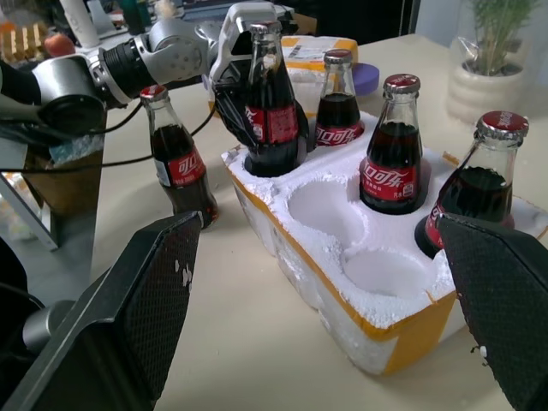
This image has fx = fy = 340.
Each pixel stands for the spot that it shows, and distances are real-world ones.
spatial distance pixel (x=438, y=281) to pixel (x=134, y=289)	211 millimeters
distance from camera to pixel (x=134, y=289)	62 millimeters
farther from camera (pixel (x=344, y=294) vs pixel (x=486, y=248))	Pixel (x=344, y=294)
